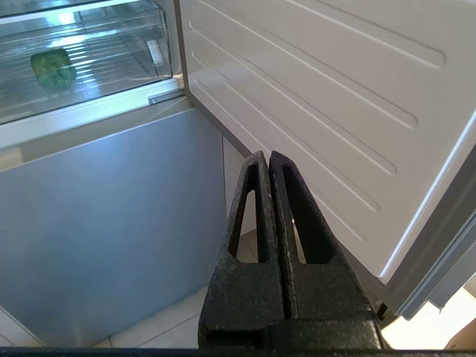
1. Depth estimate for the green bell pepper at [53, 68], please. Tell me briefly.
The green bell pepper at [53, 68] has a depth from the camera of 62.7 cm.
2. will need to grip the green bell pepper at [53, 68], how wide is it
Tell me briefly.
In reality, the green bell pepper at [53, 68] is 6.6 cm wide.
